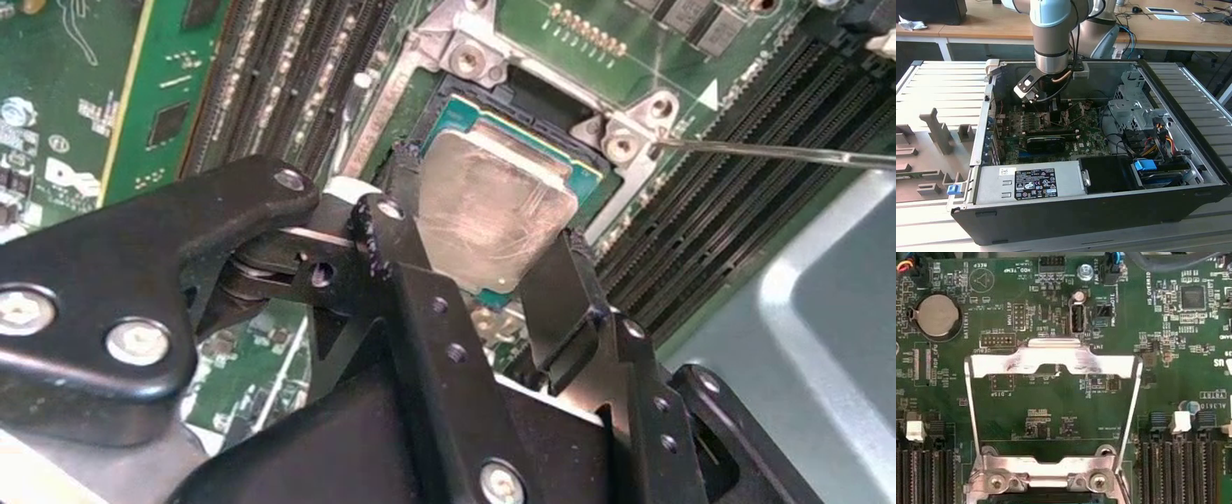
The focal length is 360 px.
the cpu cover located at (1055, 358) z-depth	125 mm.
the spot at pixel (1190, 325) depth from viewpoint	181 mm.
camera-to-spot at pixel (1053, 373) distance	171 mm.
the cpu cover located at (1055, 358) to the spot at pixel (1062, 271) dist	70 mm.
